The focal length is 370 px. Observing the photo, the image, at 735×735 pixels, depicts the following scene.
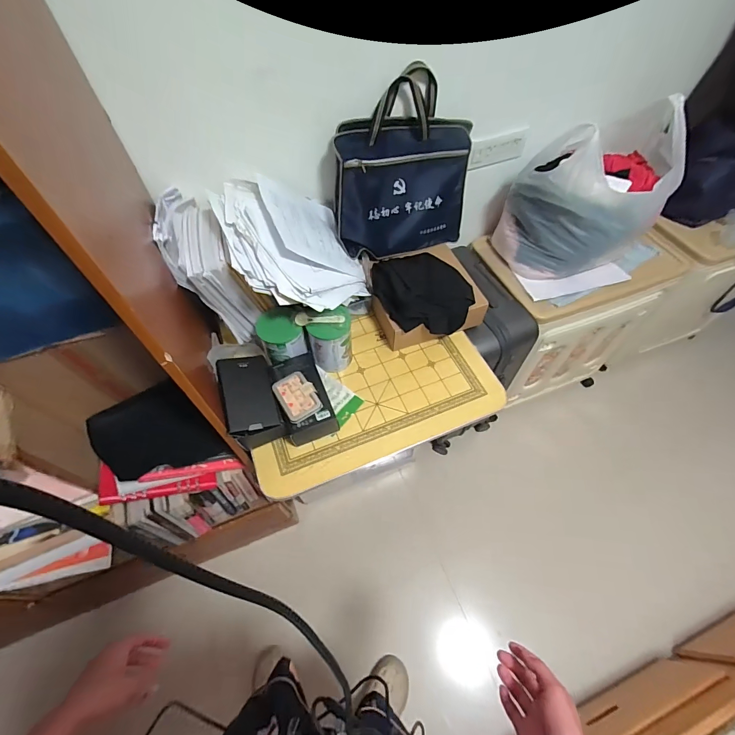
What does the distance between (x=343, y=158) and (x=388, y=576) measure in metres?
1.41

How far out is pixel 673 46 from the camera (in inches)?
40.77

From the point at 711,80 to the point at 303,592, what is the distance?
2131 millimetres

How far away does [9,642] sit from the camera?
4.197 feet

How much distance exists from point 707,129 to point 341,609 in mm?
2026

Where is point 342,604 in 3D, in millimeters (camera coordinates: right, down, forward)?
(-98, 910, 1423)

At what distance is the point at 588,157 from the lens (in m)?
0.86

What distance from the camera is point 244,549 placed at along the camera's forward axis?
133.7 centimetres

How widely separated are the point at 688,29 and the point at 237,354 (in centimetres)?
150.1

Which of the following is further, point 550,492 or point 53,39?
point 550,492

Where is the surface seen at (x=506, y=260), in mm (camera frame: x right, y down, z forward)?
(445, -344, 1185)

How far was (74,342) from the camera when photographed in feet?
2.16

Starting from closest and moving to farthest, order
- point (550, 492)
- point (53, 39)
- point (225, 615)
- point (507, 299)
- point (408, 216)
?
point (53, 39)
point (408, 216)
point (507, 299)
point (225, 615)
point (550, 492)

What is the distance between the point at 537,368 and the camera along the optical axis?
4.354ft

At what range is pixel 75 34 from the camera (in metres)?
0.58

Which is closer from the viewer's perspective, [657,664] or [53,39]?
[53,39]

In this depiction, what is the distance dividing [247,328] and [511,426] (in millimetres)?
1204

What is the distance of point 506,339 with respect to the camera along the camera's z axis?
1.02m

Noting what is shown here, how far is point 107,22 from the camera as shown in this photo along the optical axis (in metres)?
0.61

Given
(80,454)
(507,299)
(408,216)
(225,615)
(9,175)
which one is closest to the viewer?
(9,175)

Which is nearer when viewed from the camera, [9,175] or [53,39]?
[9,175]

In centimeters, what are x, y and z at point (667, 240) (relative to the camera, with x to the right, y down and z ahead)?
(96.6, -40.9, 119.2)

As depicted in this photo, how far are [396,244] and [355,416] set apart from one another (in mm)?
478
